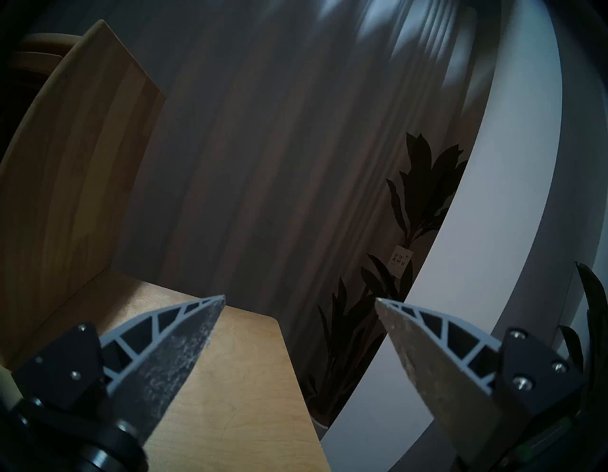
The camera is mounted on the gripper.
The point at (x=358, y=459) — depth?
Roughly 17.7 in.
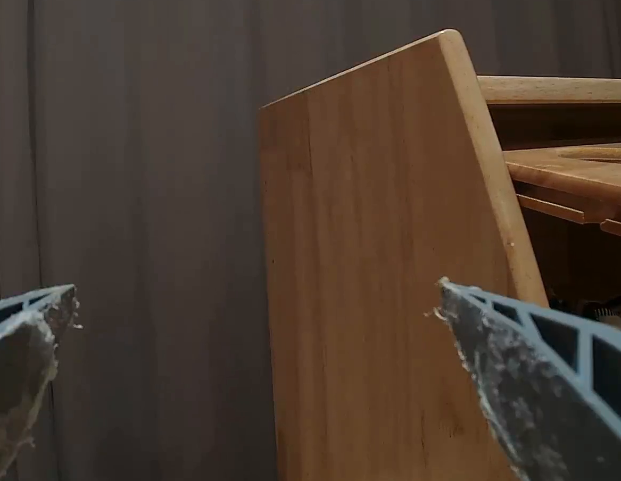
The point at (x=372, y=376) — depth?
Roughly 12.6 in.
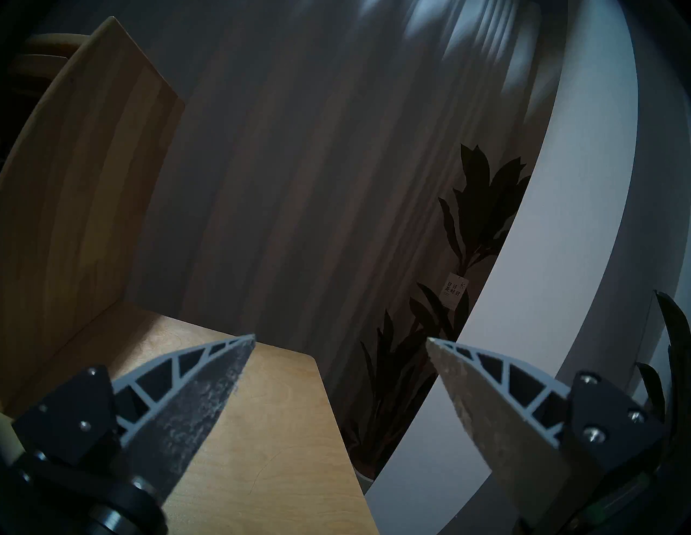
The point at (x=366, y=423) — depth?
Roughly 46.9 in.
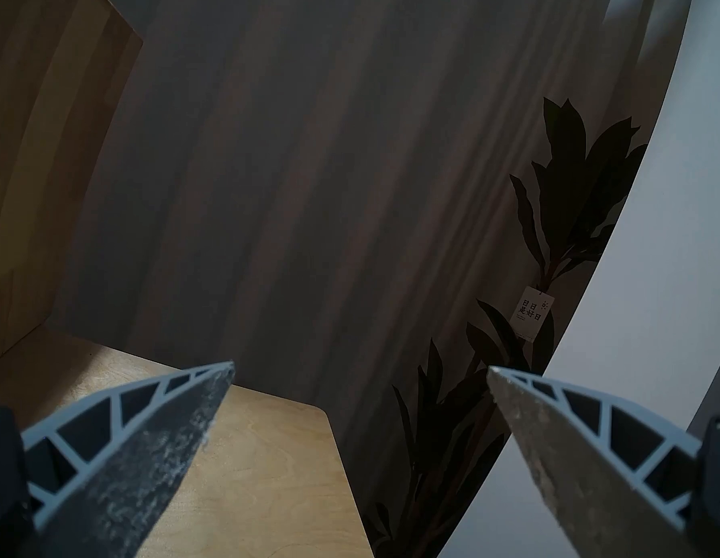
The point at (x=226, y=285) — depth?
Roughly 41.7 in.
